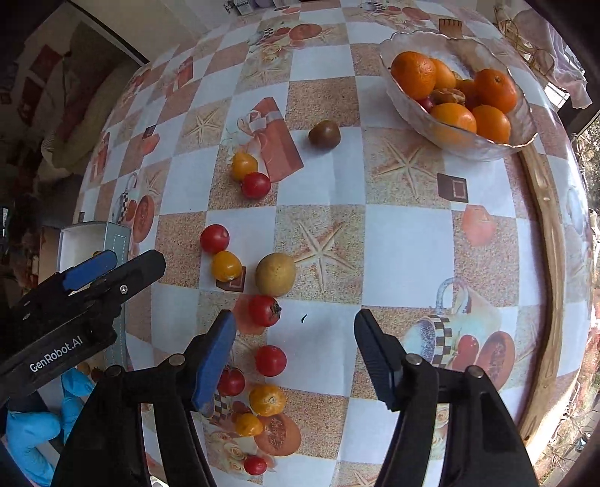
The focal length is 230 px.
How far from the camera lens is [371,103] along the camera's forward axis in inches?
6.06

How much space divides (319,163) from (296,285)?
90 mm

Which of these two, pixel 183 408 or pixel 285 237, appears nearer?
pixel 183 408

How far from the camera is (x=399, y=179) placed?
14.2cm

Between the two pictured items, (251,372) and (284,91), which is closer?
(251,372)

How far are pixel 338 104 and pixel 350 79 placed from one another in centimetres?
3.7

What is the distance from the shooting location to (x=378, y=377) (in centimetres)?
7.9

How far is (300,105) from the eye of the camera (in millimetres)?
172

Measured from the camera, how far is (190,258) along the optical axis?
0.605ft

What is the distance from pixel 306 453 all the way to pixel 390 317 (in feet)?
0.435

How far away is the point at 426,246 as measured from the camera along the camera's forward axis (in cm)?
13.3

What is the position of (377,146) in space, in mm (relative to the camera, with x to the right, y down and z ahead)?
(61, -81, 149)

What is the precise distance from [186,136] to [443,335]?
0.295 m

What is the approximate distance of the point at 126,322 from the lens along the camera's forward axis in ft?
0.678

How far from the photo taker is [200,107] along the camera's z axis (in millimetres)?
210

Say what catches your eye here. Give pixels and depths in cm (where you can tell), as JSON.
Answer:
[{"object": "tan round fruit", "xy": [276, 274], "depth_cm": 13.5}, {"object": "red tomato", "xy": [264, 310], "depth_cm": 14.1}, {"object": "wooden strip", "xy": [551, 240]}, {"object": "dark brownish fruit", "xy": [324, 134], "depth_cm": 14.4}]

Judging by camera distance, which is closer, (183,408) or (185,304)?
(183,408)

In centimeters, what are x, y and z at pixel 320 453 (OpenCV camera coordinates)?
(2.1, 15.8, 13.3)
